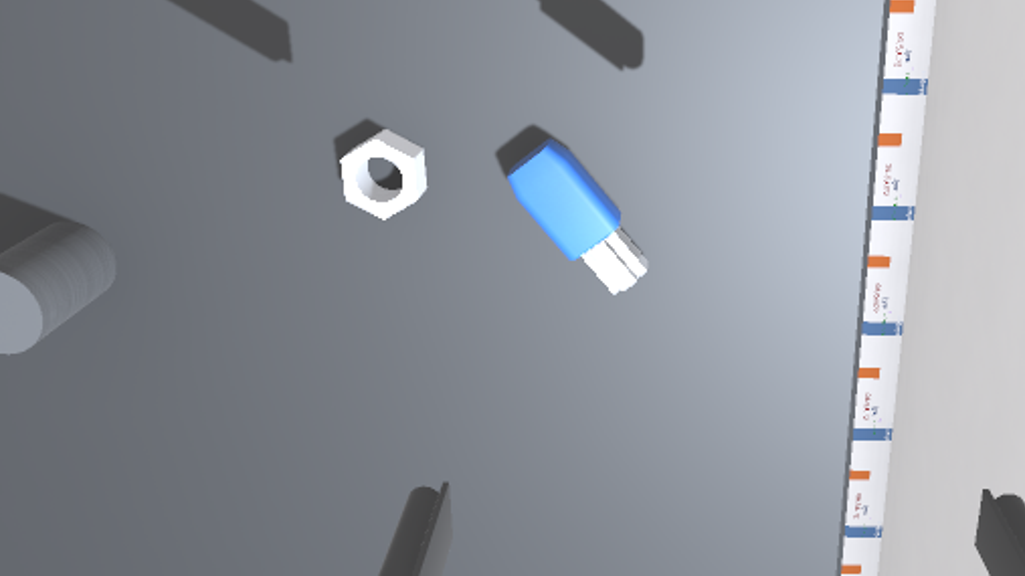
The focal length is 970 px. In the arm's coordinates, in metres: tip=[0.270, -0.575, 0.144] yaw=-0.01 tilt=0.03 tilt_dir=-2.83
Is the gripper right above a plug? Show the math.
Plug: pixel (577, 215)
Spot straight below the gripper: (697, 194)
Offset right in the picture ≈ -0.031 m
Offset up in the picture ≈ -0.001 m
Picture right, in the arm's axes = (cos(yaw), sin(yaw)) = (cos(-0.01), sin(-0.01)) = (1.000, -0.010)
Picture up, in the arm's axes = (-sin(yaw), cos(yaw)) = (0.010, 1.000)
Move = offset right × picture right + offset up × picture up = -0.031 × (1.000, -0.010) + (-0.001) × (0.010, 1.000) = (-0.031, -0.001) m
Target = tip + move = (0.270, -0.575) + (-0.031, -0.001) = (0.239, -0.576) m
Length of the move = √((-0.031)² + (-0.001)²) = 0.031 m
Lined up (within 0.02 m)? 0.031 ≥ 0.02, so no
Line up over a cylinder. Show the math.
Cylinder: pixel (43, 283)
Spot straight below the gripper: (697, 194)
Offset right in the picture ≈ -0.167 m
Offset up in the picture ≈ -0.018 m
Picture right, in the arm's axes = (cos(yaw), sin(yaw)) = (cos(-0.01), sin(-0.01)) = (1.000, -0.010)
Picture up, in the arm's axes = (-sin(yaw), cos(yaw)) = (0.010, 1.000)
Move = offset right × picture right + offset up × picture up = -0.167 × (1.000, -0.010) + (-0.018) × (0.010, 1.000) = (-0.167, -0.016) m
Target = tip + move = (0.270, -0.575) + (-0.167, -0.016) = (0.103, -0.591) m
Length of the move = √((-0.167)² + (-0.016)²) = 0.168 m
Lined up before moving (within 0.02 m)? 0.168 ≥ 0.02, so no
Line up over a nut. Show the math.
Nut: pixel (368, 188)
Spot straight below the gripper: (697, 194)
Offset right in the picture ≈ -0.088 m
Offset up in the picture ≈ 0.002 m
Picture right, in the arm's axes = (cos(yaw), sin(yaw)) = (cos(-0.01), sin(-0.01)) = (1.000, -0.010)
Picture up, in the arm's axes = (-sin(yaw), cos(yaw)) = (0.010, 1.000)
Move = offset right × picture right + offset up × picture up = -0.088 × (1.000, -0.010) + 0.002 × (0.010, 1.000) = (-0.088, 0.003) m
Target = tip + move = (0.270, -0.575) + (-0.088, 0.003) = (0.182, -0.572) m
Length of the move = √((-0.088)² + 0.003²) = 0.088 m
Lined up before moving (within 0.02 m)? 0.088 ≥ 0.02, so no
